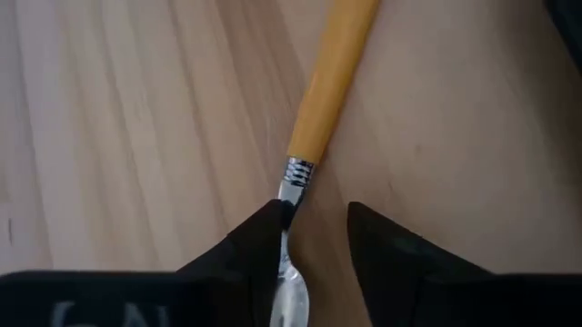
Operator: What's the distance from my viewpoint to the spoon at (332, 82) (inches)?
Robot: 4.3 inches
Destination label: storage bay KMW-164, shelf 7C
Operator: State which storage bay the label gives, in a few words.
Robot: Bay KMW-164
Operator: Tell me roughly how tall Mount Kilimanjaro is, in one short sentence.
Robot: Mount Kilimanjaro is about 5,895 metres tall.
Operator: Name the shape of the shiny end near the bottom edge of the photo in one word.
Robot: Oval
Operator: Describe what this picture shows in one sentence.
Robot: A spoon with a yellowish-orange handle lies on a light wood surface, with black gripper fingers at the bottom of the view.
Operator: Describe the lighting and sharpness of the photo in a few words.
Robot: Dim lighting, slightly soft focus
